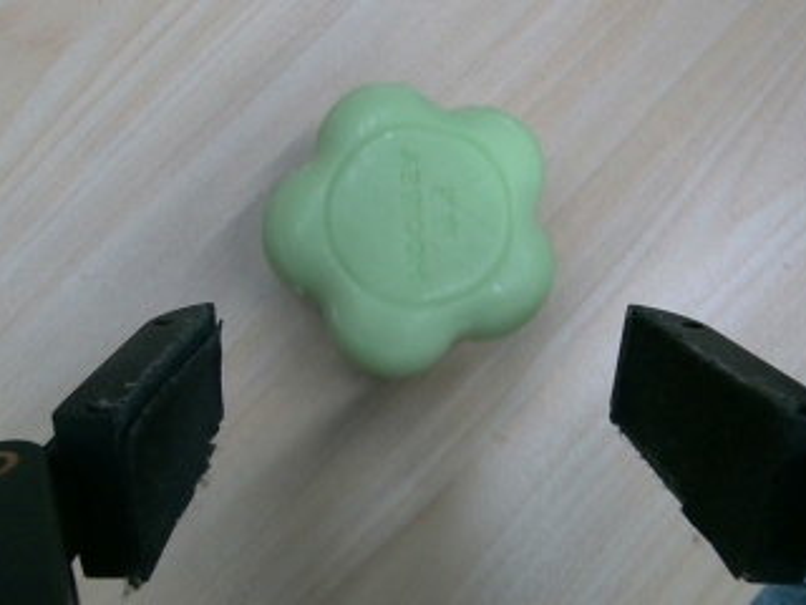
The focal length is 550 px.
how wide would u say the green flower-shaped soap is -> ~2.4 in
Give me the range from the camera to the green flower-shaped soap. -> ~4.4 in
